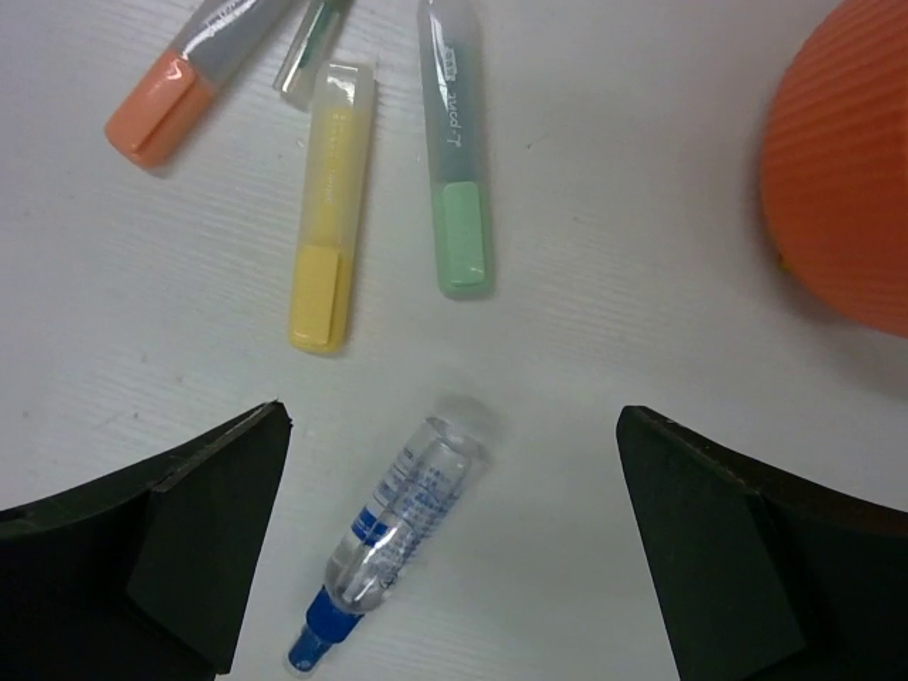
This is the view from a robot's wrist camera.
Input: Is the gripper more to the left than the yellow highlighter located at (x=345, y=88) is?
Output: No.
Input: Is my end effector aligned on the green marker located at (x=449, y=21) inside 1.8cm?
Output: No.
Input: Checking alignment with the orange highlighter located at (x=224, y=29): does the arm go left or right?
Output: Left.
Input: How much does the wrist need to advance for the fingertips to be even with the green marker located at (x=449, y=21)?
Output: Roughly 16.0cm.
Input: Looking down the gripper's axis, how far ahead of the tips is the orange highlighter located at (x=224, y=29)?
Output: Roughly 15.0cm.
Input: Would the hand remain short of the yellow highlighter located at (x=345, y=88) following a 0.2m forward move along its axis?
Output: No.
